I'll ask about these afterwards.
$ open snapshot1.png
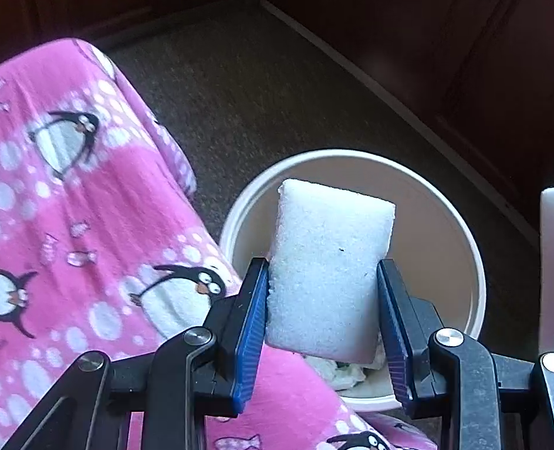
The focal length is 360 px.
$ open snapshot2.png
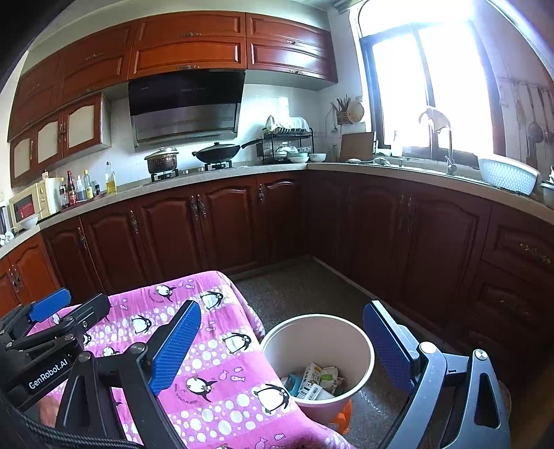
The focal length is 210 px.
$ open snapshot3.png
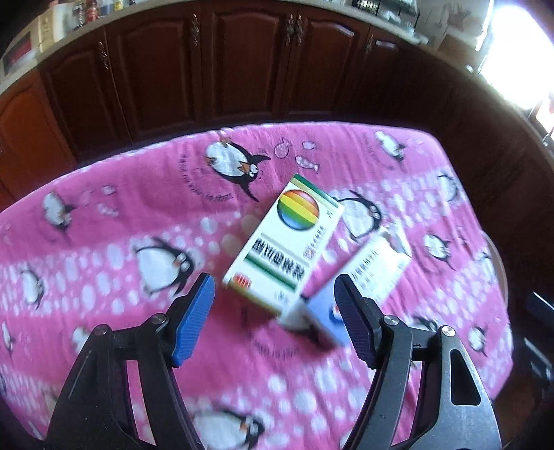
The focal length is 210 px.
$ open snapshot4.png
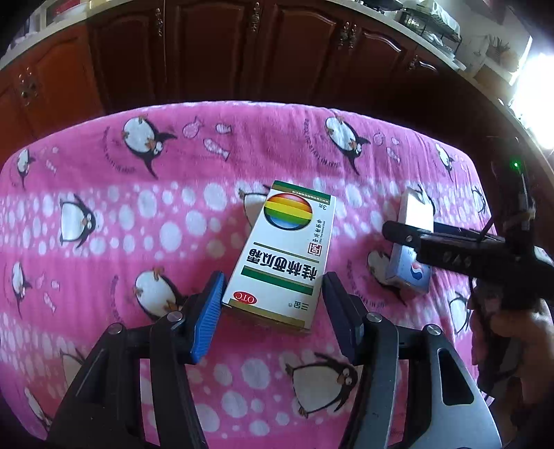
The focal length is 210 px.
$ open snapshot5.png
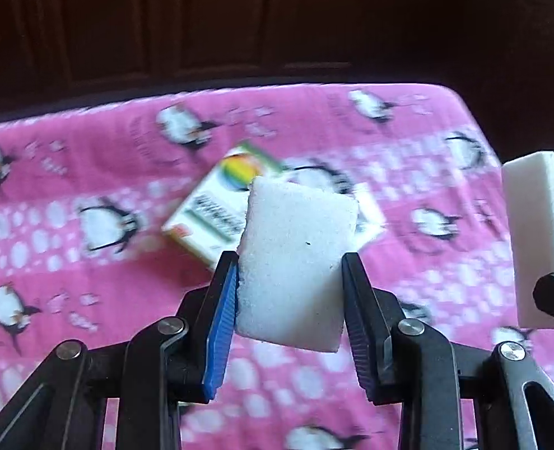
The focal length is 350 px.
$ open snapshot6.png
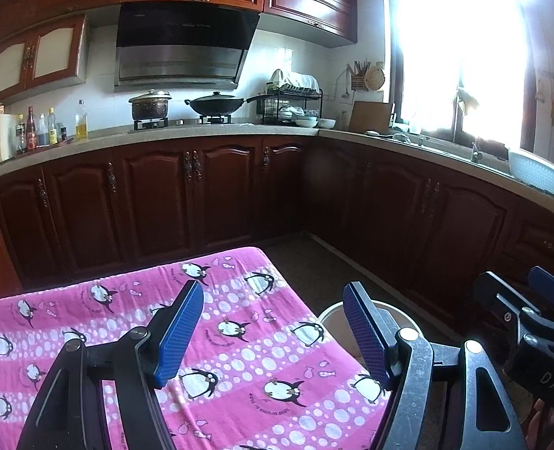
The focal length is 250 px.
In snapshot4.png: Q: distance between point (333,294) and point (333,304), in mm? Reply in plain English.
5 millimeters
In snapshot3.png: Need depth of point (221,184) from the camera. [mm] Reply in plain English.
Depth: 177 millimeters.
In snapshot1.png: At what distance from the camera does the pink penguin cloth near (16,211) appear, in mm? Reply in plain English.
Roughly 206 millimeters from the viewpoint.
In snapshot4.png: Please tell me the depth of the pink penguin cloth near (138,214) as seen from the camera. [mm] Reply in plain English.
That's 157 millimeters.
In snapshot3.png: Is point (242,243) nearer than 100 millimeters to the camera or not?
No.
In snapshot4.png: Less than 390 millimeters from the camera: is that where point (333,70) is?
No.
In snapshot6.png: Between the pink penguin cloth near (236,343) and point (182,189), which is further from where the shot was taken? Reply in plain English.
I think point (182,189).
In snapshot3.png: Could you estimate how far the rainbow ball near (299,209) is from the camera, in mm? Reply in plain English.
Estimated at 161 millimeters.
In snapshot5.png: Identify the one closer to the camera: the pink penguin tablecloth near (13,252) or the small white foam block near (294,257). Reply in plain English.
The small white foam block is closer.
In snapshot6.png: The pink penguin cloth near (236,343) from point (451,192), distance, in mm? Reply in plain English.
That's roughly 998 millimeters.
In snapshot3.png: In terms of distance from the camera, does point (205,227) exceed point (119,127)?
No.
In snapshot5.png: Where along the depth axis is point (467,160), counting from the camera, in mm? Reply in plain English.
356 millimeters from the camera.
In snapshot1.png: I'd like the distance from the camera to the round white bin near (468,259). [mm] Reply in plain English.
Somewhere near 353 millimeters.
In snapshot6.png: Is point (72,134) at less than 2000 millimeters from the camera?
Yes.
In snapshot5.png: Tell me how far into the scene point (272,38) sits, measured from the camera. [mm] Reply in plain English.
Close to 1102 millimeters.
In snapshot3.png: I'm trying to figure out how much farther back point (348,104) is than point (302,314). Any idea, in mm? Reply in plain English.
Point (348,104) is farther by 952 millimeters.
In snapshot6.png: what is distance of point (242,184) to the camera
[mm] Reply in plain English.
Estimated at 1385 millimeters.
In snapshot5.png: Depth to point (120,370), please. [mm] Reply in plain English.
Its depth is about 70 millimeters.
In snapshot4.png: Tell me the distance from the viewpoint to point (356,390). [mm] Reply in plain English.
About 119 millimeters from the camera.
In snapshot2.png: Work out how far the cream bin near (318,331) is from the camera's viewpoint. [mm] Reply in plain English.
The depth is 561 millimeters.
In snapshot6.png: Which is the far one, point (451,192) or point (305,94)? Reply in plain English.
The more distant is point (305,94).
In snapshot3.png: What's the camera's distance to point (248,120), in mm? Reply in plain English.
Depth: 1047 millimeters.
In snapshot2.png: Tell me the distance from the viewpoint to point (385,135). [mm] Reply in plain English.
Roughly 1456 millimeters.
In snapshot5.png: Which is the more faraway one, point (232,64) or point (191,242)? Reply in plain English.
Point (232,64) is the farther one.
